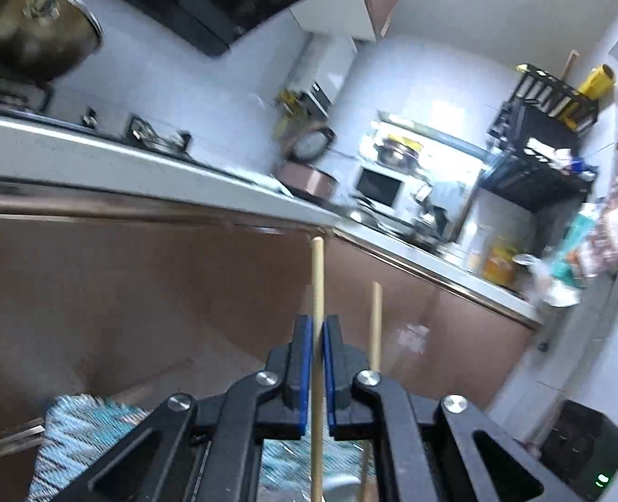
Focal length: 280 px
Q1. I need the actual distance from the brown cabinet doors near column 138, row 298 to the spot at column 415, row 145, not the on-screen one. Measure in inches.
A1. 60.4 inches

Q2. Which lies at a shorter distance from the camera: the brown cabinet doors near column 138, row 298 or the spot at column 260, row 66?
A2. the brown cabinet doors near column 138, row 298

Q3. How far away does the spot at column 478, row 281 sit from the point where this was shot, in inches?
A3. 34.2 inches

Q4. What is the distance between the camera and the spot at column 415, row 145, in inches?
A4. 56.9 inches

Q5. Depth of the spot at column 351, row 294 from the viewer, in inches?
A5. 40.9 inches

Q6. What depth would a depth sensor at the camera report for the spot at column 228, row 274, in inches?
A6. 21.8 inches

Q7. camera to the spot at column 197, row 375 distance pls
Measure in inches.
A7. 23.3 inches

